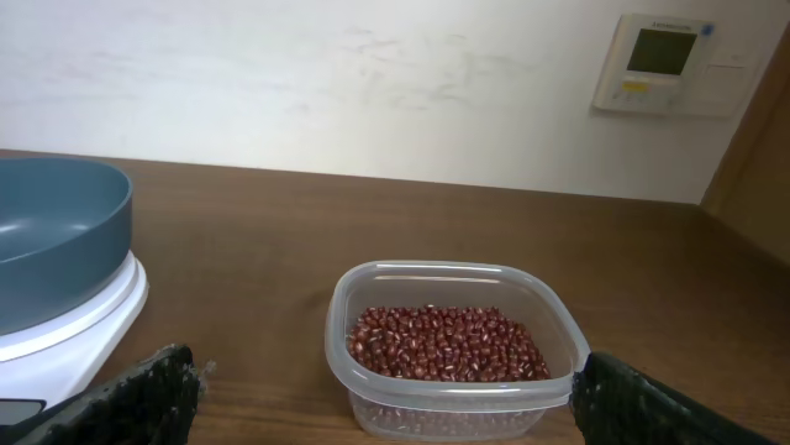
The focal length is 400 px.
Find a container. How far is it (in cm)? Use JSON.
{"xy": [407, 409], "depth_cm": 23.1}
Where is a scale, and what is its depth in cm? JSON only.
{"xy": [53, 352], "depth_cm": 26.2}
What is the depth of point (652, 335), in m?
0.372
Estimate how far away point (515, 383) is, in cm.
21.9
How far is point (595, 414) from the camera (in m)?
0.087
